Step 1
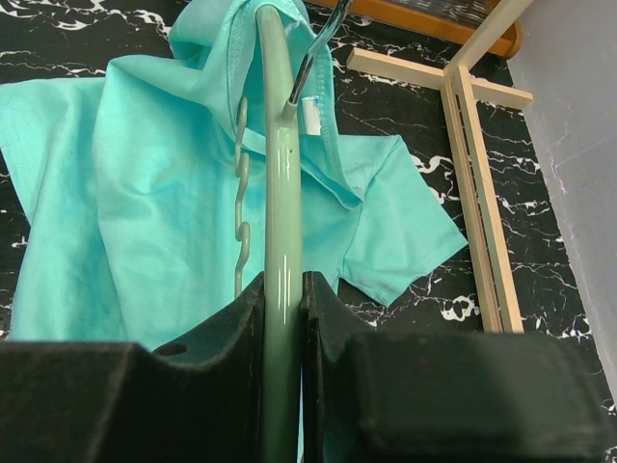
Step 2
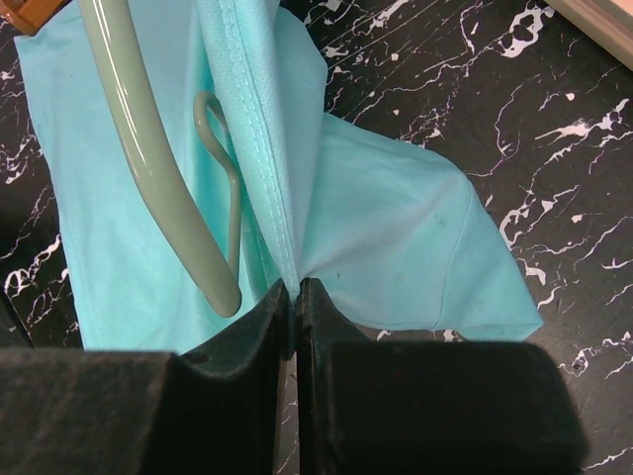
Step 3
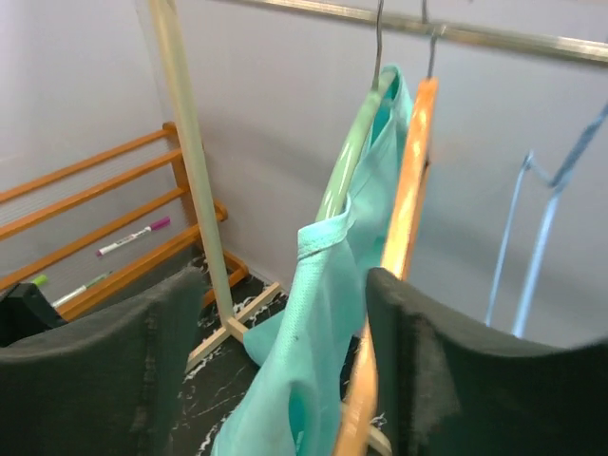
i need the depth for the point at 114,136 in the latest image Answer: 680mm.
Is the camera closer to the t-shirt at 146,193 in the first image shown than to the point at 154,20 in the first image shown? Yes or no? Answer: Yes.
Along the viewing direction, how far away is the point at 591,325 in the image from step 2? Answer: 263mm.
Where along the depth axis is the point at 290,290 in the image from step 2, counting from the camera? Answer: 136mm.
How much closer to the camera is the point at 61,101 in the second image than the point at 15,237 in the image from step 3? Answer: 181mm.
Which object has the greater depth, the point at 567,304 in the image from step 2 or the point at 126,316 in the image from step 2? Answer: The point at 126,316 in the image from step 2.
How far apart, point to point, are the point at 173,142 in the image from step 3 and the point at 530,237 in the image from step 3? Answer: 601mm.
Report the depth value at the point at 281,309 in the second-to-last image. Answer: 117mm.
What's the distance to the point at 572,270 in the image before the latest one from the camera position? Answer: 270mm.
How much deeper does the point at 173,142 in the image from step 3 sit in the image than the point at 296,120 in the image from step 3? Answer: 129mm.
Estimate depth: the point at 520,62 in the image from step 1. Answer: 557mm.
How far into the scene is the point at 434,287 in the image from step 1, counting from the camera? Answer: 389mm.
